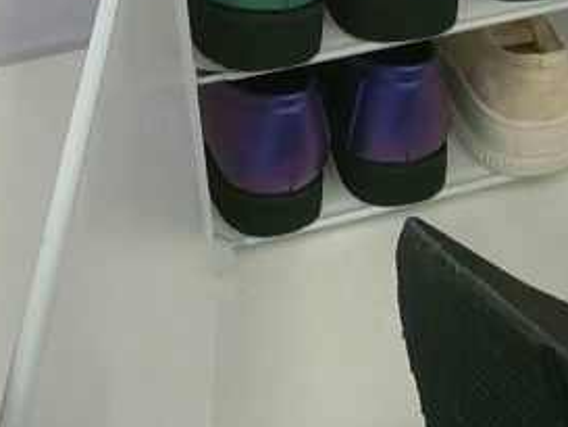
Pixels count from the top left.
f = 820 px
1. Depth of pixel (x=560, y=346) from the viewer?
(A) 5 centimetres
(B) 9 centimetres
B
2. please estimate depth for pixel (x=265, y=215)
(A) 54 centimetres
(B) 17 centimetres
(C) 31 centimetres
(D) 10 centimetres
A
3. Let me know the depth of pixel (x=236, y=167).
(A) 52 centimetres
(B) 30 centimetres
A
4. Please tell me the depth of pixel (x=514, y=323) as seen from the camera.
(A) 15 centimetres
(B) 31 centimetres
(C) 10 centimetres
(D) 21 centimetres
C
